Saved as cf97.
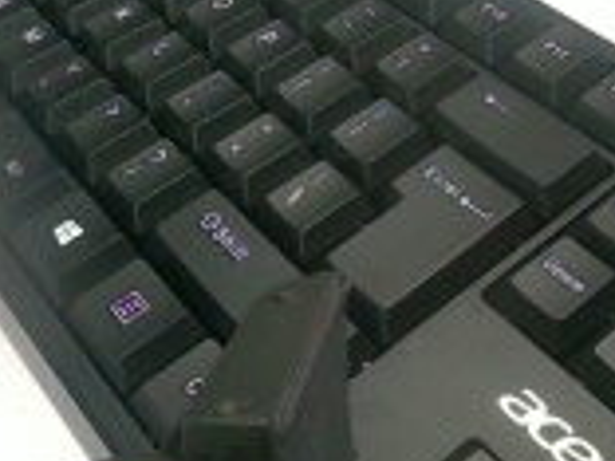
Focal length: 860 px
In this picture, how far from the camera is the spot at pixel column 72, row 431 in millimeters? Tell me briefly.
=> Approximately 163 millimeters.
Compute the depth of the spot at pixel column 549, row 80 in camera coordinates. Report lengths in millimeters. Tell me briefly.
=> Somewhere near 169 millimeters.
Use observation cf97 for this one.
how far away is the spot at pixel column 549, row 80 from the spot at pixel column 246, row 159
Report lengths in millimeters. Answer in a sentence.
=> I'd say 62 millimeters.
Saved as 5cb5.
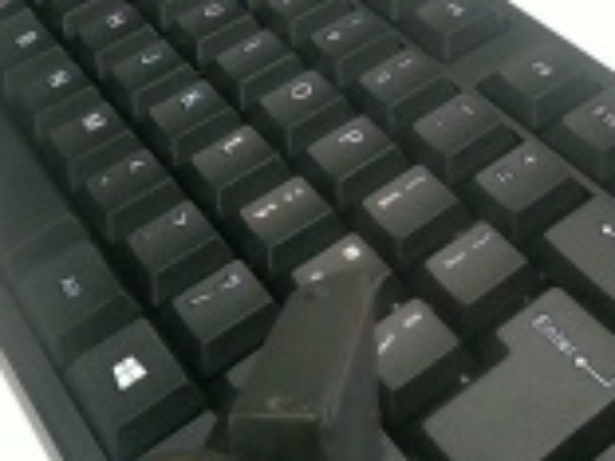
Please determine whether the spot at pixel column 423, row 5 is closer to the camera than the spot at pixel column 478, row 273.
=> no
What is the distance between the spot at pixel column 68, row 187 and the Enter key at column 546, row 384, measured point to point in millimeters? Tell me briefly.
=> Looks like 107 millimeters.
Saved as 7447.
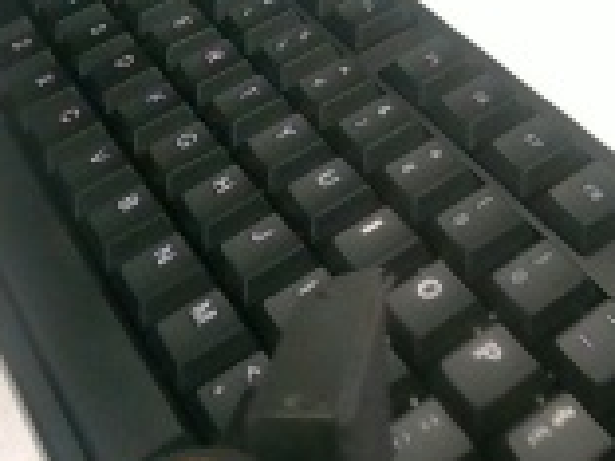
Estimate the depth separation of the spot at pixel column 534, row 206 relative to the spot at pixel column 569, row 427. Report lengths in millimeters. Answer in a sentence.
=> The spot at pixel column 534, row 206 sits 37 millimeters further back.
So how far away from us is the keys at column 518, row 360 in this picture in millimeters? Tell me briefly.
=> Maybe 147 millimeters.
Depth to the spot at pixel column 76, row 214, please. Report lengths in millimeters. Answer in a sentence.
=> I'd estimate 202 millimeters.
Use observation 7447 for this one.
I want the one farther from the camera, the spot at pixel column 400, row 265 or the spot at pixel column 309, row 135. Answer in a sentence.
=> I'd go with the spot at pixel column 309, row 135.
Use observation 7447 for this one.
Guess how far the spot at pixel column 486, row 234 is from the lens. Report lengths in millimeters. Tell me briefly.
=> Estimated at 167 millimeters.
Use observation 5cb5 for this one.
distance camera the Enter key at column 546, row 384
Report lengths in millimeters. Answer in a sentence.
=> The Enter key at column 546, row 384 sits about 128 millimeters away.
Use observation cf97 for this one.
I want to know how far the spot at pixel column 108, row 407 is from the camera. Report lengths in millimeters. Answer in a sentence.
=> Its depth is about 148 millimeters.
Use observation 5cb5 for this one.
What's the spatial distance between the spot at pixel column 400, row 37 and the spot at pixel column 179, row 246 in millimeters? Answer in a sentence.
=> It's about 70 millimeters.
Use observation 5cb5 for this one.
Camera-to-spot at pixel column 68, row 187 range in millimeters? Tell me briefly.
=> Approximately 185 millimeters.
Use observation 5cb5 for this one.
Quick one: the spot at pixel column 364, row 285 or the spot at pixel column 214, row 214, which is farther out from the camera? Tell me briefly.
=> The spot at pixel column 214, row 214, by depth.
